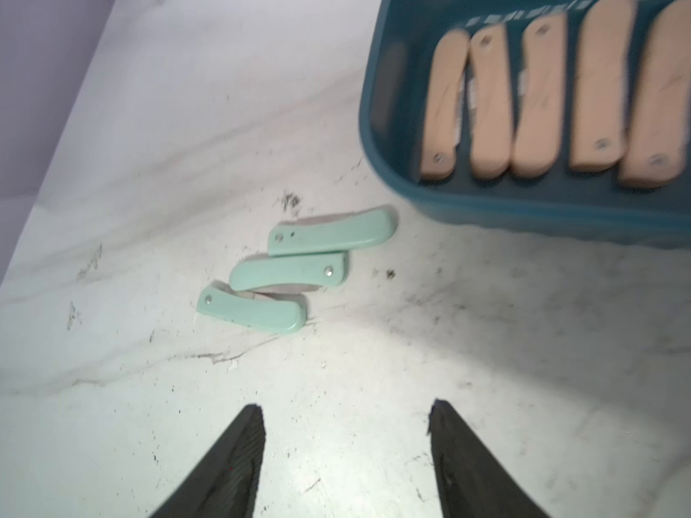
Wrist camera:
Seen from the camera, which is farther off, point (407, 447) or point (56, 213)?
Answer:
Point (56, 213)
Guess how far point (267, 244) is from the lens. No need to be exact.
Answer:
Roughly 238 millimetres
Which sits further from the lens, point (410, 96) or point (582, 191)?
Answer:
Point (410, 96)
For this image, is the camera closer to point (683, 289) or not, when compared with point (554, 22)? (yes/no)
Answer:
Yes
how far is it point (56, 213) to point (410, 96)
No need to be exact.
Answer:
Roughly 446 millimetres
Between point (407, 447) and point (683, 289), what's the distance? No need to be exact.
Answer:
Roughly 159 millimetres
